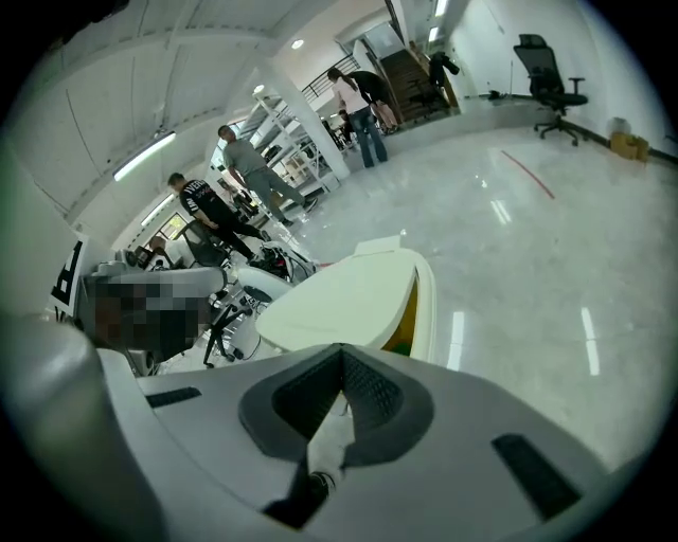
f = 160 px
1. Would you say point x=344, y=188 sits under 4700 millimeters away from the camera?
yes
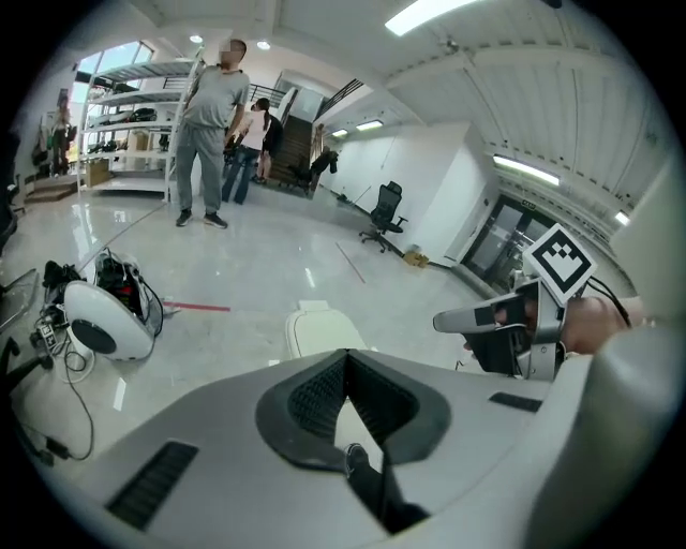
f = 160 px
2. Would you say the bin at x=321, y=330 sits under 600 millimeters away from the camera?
yes
